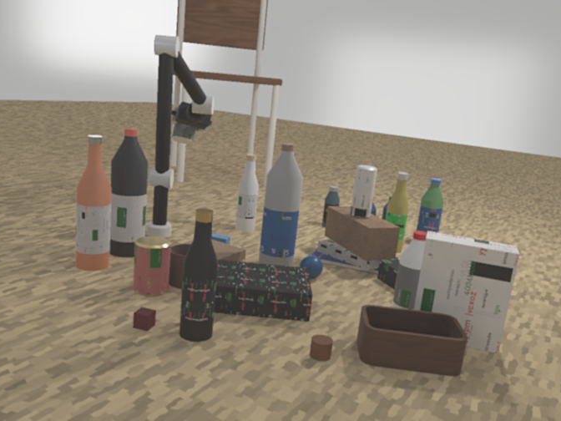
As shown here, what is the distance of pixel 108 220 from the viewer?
4.048 feet

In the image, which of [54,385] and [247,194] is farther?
[247,194]

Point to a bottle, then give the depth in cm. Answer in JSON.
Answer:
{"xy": [199, 282], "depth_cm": 93.7}

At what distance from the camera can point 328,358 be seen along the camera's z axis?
950mm

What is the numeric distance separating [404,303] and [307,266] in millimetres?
245

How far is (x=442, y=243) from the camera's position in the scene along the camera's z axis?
1038 millimetres

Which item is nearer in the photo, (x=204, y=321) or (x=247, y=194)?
(x=204, y=321)

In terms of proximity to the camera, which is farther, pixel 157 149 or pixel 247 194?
pixel 247 194

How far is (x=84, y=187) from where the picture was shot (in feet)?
3.90

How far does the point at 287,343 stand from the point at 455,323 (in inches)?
11.92

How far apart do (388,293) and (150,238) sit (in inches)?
22.06

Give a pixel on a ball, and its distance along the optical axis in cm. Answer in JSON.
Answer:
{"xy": [312, 266], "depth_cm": 130.4}

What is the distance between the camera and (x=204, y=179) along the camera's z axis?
2.43 metres

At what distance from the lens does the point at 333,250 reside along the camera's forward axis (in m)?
1.48

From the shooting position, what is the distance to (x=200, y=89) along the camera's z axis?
1518mm

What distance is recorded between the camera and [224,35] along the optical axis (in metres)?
2.59

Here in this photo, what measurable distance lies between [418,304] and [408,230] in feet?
2.80

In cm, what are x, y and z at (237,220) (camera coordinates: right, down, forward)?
(-13.2, 2.9, 168.3)

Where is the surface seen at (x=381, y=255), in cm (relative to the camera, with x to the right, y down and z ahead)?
(25.3, 11.3, 140.1)
